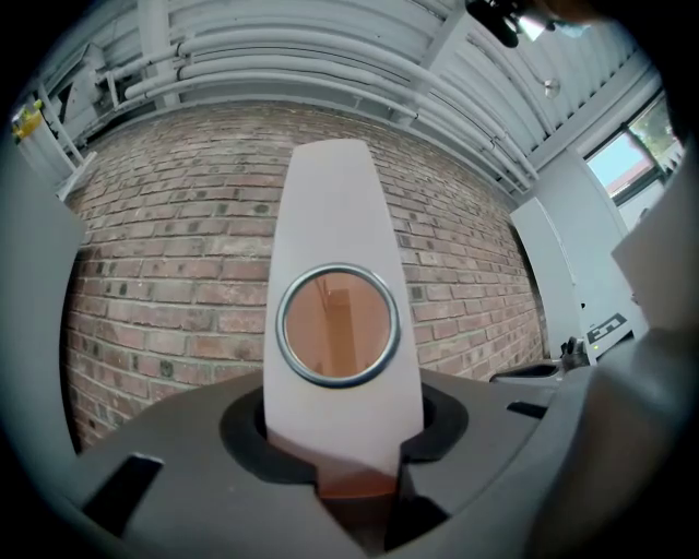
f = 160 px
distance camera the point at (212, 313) Maybe 293 millimetres.
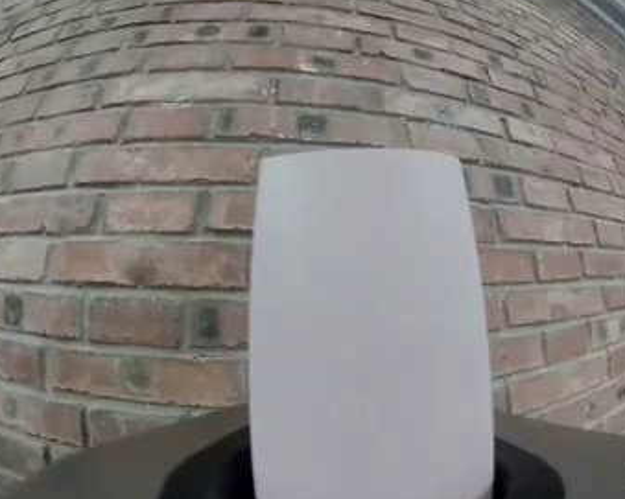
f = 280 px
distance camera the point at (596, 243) Maybe 334 millimetres.
